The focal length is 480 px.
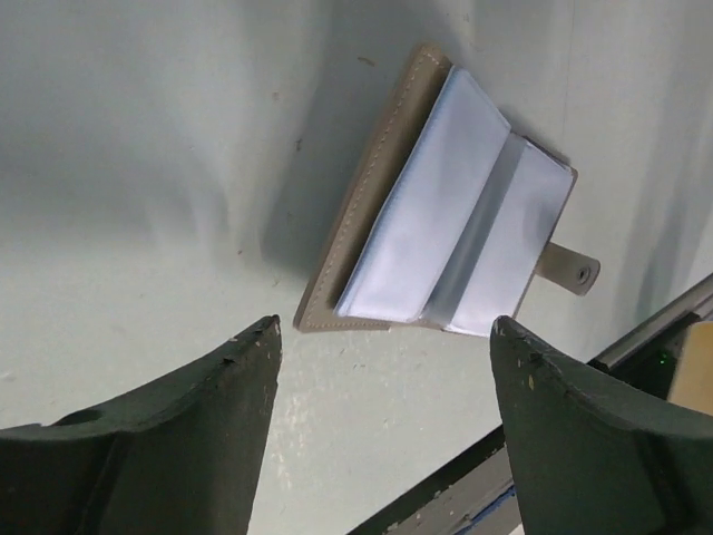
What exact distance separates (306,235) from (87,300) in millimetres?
73

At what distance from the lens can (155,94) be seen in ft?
0.448

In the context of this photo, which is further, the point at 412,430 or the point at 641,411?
the point at 412,430

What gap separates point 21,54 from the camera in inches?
4.66

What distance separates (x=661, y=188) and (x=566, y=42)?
176 mm

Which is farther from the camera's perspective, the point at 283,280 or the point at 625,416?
the point at 283,280

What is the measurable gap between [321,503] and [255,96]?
0.197 metres

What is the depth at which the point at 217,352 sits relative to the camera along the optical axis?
11.5cm

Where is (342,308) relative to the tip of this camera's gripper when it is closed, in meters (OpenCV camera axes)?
(-0.014, -0.004, 0.030)

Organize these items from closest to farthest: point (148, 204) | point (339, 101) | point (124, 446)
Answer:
point (124, 446)
point (148, 204)
point (339, 101)

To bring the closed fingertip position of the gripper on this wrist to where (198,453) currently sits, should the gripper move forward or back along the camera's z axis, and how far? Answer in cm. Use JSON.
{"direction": "back", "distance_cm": 6.2}

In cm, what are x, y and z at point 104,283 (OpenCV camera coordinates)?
(-7.5, 0.5, 14.8)

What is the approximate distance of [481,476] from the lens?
336mm

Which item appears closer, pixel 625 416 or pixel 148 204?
pixel 625 416

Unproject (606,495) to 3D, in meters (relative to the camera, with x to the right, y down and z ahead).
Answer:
(0.037, 0.034, 0.068)

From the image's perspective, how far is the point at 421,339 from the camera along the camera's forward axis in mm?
243

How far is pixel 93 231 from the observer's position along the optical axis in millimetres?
141

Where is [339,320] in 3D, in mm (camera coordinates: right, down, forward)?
(-6, 20, 184)

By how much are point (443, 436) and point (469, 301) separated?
0.344 ft

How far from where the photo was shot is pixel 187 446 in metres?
0.082

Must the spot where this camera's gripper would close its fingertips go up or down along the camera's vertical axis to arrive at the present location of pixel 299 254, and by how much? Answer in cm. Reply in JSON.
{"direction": "up", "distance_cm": 2.4}

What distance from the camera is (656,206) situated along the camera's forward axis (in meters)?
0.345

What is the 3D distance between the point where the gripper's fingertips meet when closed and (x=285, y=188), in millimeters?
61

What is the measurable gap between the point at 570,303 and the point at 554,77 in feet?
0.526

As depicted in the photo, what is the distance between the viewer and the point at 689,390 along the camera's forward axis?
0.154 m

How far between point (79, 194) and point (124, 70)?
3.5 cm

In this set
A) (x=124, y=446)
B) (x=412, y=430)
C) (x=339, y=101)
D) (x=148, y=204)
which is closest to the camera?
(x=124, y=446)
